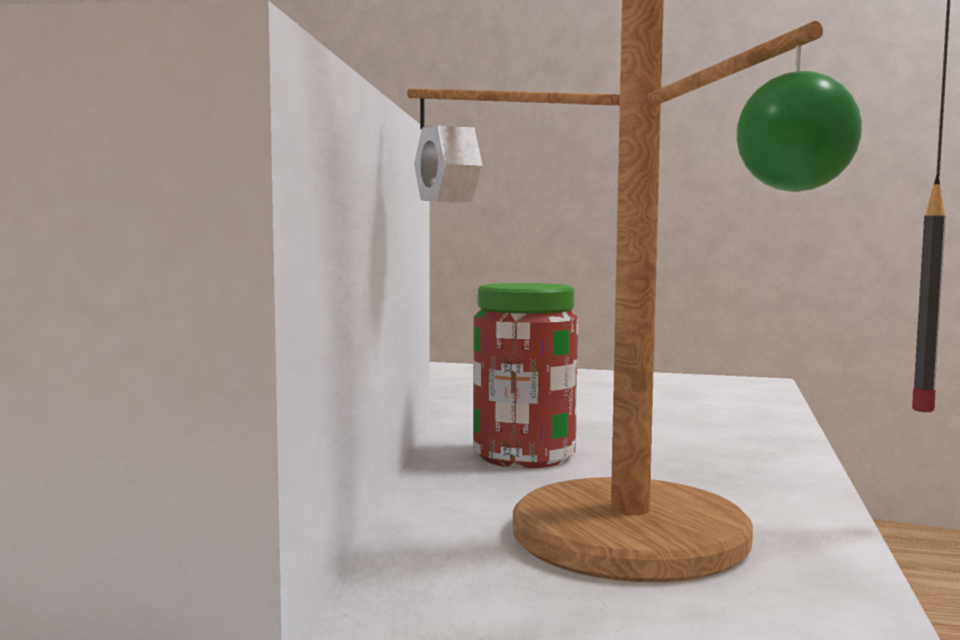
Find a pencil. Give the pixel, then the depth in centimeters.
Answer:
(929,302), 42.4 centimeters

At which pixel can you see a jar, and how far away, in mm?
(525, 374), 529 mm

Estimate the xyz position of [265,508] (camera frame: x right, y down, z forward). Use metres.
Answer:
(-0.071, 0.063, 0.288)

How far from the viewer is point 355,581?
0.369m

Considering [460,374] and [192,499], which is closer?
[192,499]

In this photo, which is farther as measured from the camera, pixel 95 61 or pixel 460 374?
pixel 460 374

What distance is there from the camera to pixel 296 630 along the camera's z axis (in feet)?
1.019

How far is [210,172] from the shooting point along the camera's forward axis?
0.277 meters

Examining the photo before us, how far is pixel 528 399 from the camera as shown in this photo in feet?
1.741

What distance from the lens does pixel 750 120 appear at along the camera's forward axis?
1.007 ft

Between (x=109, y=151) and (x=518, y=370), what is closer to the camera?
(x=109, y=151)

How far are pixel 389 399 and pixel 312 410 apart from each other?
0.166 metres

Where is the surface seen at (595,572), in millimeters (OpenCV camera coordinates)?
(49, 108, 371)

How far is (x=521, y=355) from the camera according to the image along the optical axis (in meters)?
0.528

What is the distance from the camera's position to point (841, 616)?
1.109ft

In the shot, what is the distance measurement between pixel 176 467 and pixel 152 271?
6.5 cm

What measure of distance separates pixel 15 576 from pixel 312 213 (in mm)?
163

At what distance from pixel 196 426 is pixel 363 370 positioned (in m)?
0.139

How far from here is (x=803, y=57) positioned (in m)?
2.490
